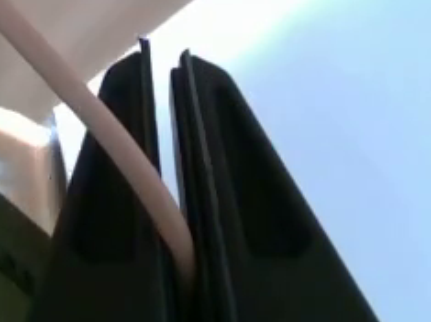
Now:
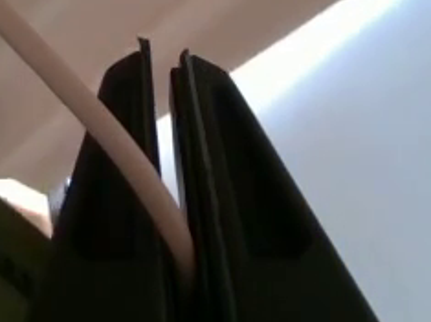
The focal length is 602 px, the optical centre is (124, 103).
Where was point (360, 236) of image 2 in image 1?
[332, 123]
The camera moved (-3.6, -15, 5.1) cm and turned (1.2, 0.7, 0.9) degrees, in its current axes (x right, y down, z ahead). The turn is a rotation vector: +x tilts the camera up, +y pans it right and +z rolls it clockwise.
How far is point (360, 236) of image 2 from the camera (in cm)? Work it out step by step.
Match in image 1: (332, 123)
Lens distortion: small
Corrected for the turn = (332, 123) rotated by (-1.2, -0.7, -0.9) degrees = (324, 132)
Parallax in y = 132 - 236 = -104 px
Pixels from centre = 132 - 103 = 29 px
Depth = (focal length × move down - pixels from centre × move ahead) / parallax = (602 × (-15) - 29 × 5.1) / (-104) = (-9030 - 147.9) / (-104) = -9177.9 / (-104) = 88.2 cm
